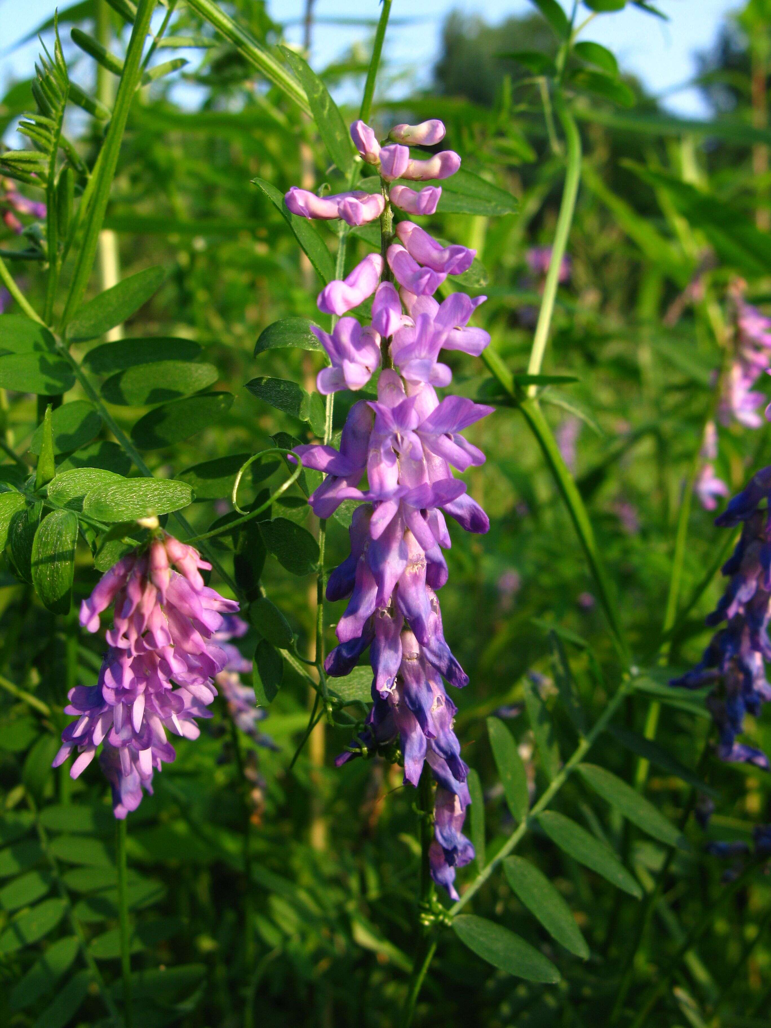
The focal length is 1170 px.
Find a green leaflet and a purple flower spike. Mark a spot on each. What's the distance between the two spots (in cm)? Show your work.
Green leaflet: pixel (324, 113), depth ~ 15.0 cm
Purple flower spike: pixel (395, 483), depth ~ 12.3 cm
Difference across the image ~ 4.9 cm
Depth difference = 15.0 - 12.3 = 2.7 cm
Distance = sqrt(difference across the image**2 + depth difference**2) = sqrt(4.9**2 + 2.7**2) = 5.6 cm
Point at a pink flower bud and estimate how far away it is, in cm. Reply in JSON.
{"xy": [335, 206], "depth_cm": 12.5}
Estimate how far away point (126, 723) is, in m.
0.131
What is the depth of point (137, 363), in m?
0.168
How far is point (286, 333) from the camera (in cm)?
13.6
